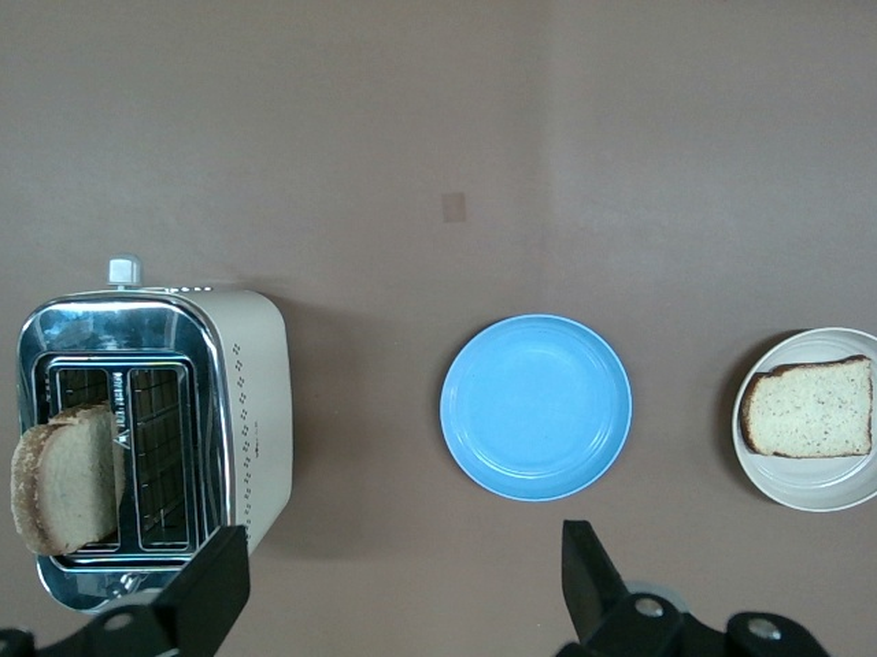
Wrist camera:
(1) Which direction must the toaster be moved, horizontally, to be centred in the photograph?
(1) left
(2) right
Solution: (2)
(2) does moving the blue plate located at (537, 403) to the toaster mean bringing it closer to the camera or farther from the camera?
(1) closer
(2) farther
Solution: (1)
(3) Pick right or left: where is the toaster relative to the blue plate located at (537, 403) in the photo?
(1) right
(2) left
Solution: (2)
(4) Is the blue plate located at (537, 403) narrow enough to fit in a gripper that opens to 10 centimetres?
(1) Yes
(2) No
Solution: (2)
(5) For the toaster to end up at the top bread slice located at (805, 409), does it shift right or left?
(1) right
(2) left
Solution: (1)
